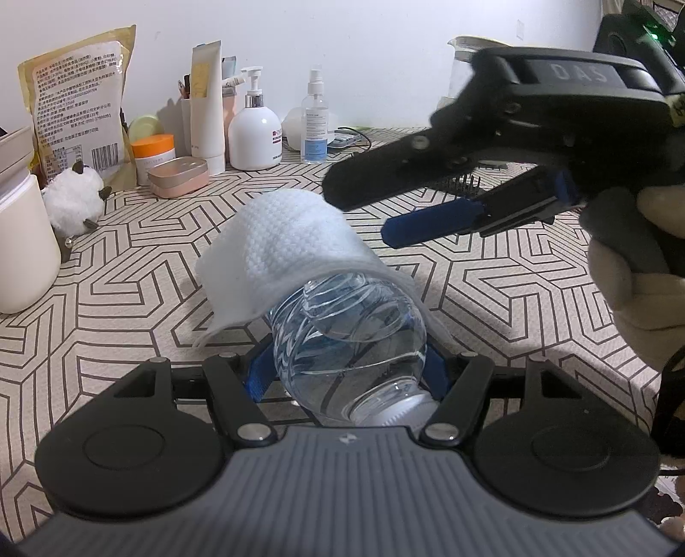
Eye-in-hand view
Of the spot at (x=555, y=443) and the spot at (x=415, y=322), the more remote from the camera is the spot at (x=415, y=322).
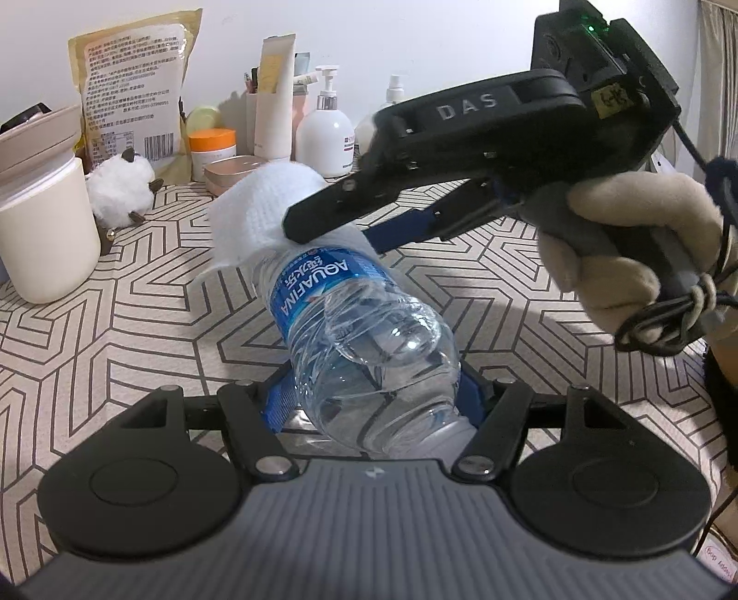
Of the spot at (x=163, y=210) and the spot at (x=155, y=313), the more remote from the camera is the spot at (x=163, y=210).
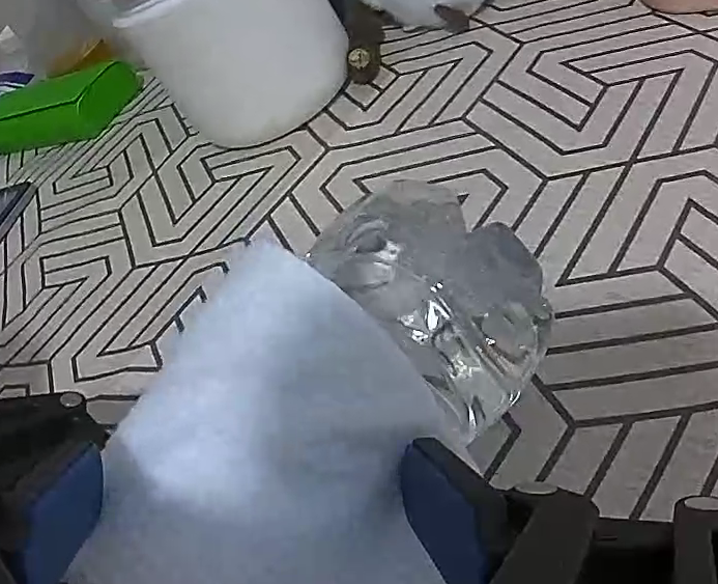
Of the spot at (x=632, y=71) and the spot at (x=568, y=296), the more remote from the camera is the spot at (x=632, y=71).
